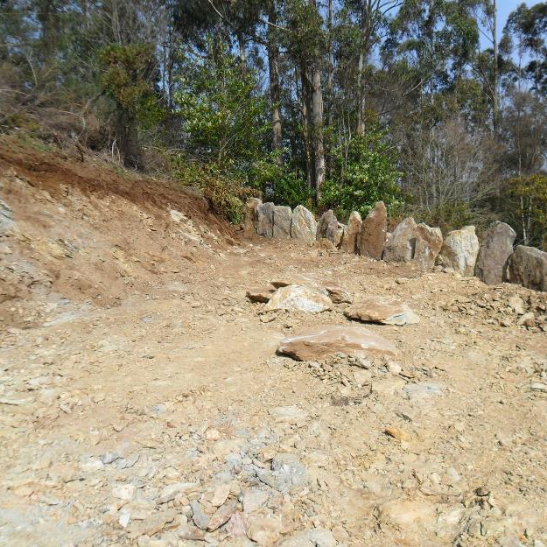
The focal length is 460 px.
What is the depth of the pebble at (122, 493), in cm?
207.0
